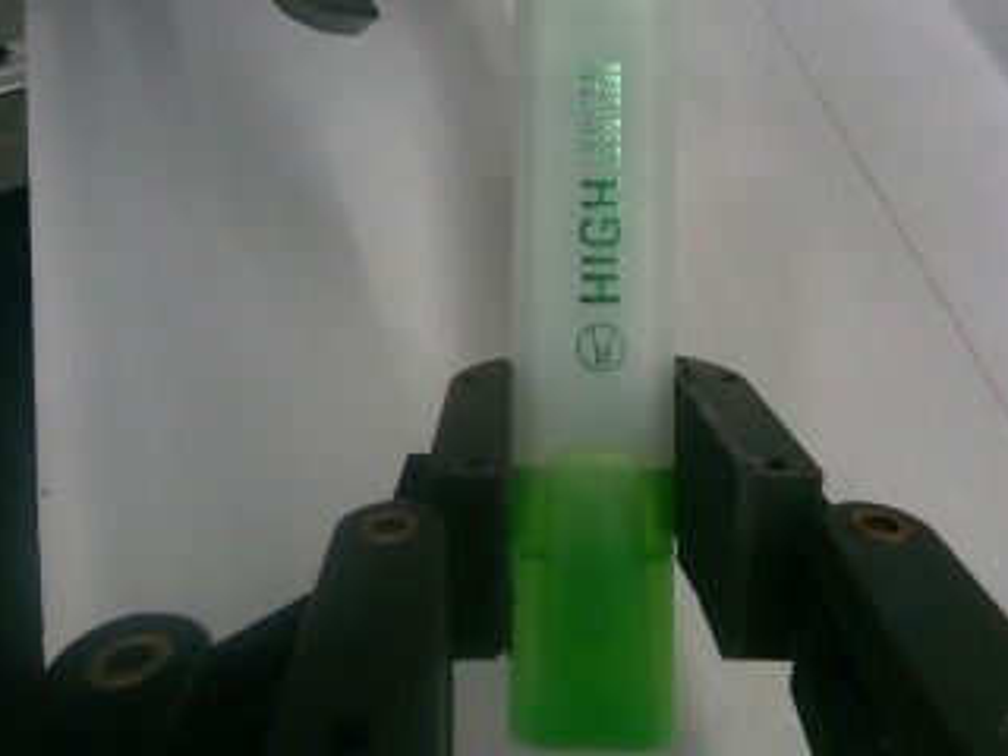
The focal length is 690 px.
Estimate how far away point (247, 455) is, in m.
0.15
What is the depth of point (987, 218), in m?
0.16
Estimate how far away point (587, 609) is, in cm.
8.0
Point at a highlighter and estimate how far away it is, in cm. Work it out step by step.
Pixel: (593, 546)
Edges: (515, 374), (672, 374)
Span in the image = 672 − 515 = 157 px
Real span ≈ 1.9 cm
Depth = focal length × real span ÷ span in the image = 690 × 1.9 ÷ 157 = 8.4 cm
